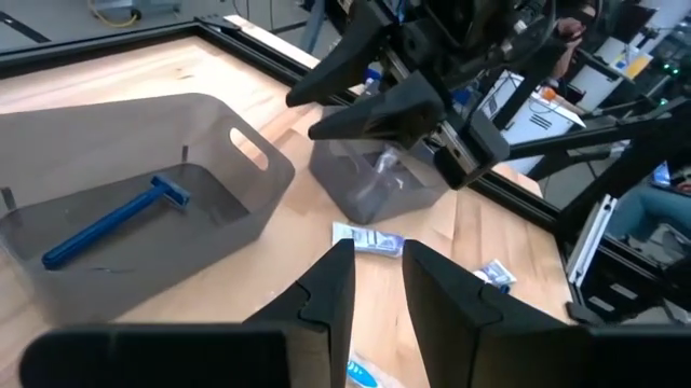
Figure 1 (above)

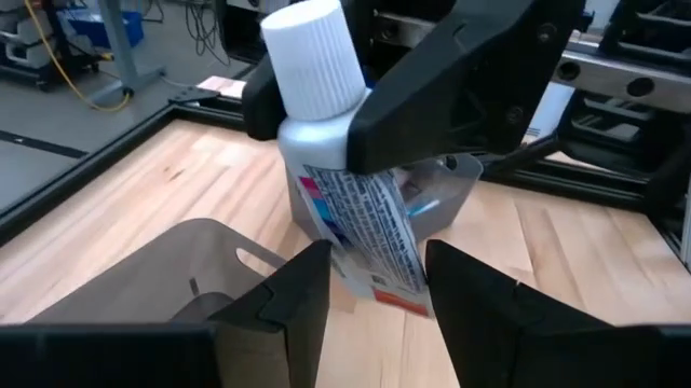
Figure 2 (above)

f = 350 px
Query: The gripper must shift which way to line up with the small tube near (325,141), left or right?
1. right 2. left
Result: 2
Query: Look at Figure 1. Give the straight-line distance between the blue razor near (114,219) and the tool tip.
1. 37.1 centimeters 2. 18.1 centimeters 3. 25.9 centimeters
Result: 3
